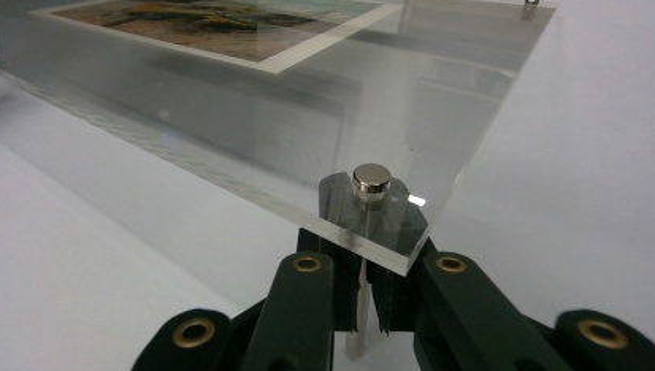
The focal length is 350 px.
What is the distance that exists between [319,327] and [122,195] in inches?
6.06

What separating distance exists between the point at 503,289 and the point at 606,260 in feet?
0.124

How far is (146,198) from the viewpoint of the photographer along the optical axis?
0.545 ft

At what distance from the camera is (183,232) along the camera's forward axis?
0.495 feet

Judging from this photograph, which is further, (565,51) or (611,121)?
(565,51)

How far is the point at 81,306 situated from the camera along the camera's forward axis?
133 mm

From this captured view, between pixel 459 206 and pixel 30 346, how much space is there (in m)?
0.169

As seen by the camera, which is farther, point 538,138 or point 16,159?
point 16,159

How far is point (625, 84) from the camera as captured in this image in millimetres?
173

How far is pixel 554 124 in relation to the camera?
16.2cm

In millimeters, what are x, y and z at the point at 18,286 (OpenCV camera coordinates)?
(-129, 42, 143)

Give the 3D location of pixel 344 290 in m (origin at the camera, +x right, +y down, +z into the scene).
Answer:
(0.004, 0.024, 0.078)

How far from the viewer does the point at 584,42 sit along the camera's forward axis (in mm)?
199

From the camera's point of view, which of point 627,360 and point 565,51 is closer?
point 627,360

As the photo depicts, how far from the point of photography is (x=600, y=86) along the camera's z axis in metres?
0.174

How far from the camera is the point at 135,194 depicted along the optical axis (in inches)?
6.66

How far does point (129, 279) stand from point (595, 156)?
203mm
